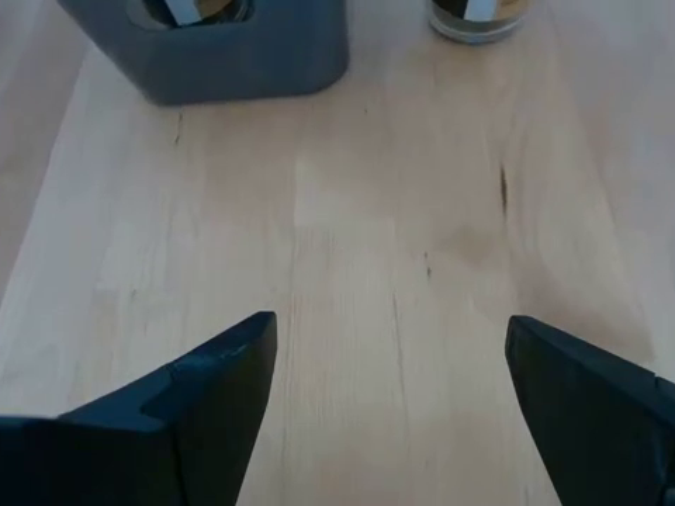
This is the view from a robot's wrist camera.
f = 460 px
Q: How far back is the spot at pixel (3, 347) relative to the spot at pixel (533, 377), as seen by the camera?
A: Approximately 0.111m.
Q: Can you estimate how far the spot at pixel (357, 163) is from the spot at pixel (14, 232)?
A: Approximately 0.176m.
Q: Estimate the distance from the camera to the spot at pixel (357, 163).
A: Approximately 0.221m.
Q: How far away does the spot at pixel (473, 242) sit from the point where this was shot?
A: Approximately 0.195m.
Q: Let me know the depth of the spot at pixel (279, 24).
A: Approximately 0.199m.
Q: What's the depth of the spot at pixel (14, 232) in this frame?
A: Approximately 0.230m.
